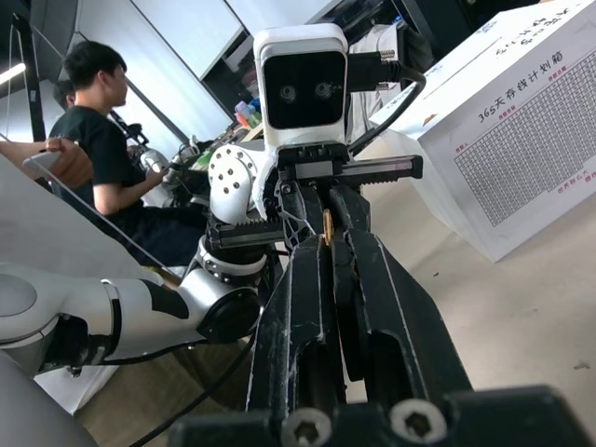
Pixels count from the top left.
[INFO] pixel (106, 304) depth (from camera): 29.5cm
[INFO] pixel (361, 428) to pixel (106, 304) straight line: 29.4cm
[INFO] pixel (544, 329) z distance from camera: 26.5cm
[INFO] camera-to-pixel (249, 402) distance: 6.3cm
[INFO] camera distance difference pixel (328, 58) vs pixel (361, 428): 12.7cm
[INFO] pixel (76, 408) camera depth: 36.1cm
